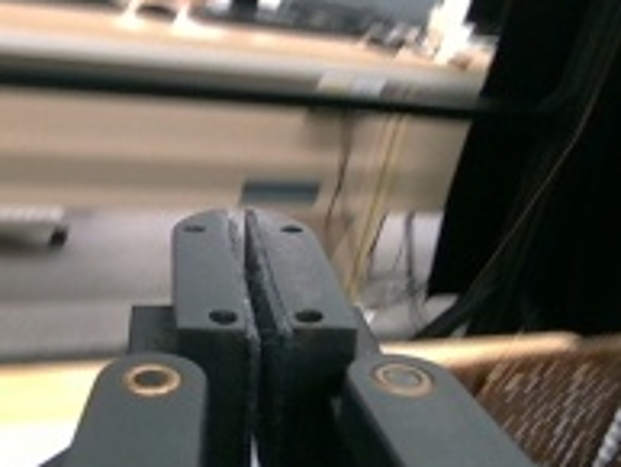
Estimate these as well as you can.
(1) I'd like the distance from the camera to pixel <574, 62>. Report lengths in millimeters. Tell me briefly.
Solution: From the lens, pixel <574, 62> is about 1591 mm away.
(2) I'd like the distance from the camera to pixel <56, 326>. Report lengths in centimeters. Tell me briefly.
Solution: The depth of pixel <56, 326> is 164.9 cm.
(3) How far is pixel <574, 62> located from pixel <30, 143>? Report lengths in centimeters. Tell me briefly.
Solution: Between pixel <574, 62> and pixel <30, 143>, the distance is 115.7 cm.
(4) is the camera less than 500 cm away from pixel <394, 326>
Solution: Yes
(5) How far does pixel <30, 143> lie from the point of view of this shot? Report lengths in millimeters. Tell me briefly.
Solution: Relative to the camera, pixel <30, 143> sits at a depth of 1418 mm.
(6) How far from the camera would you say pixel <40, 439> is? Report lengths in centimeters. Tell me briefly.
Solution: The distance from the camera to pixel <40, 439> is 46.5 cm.
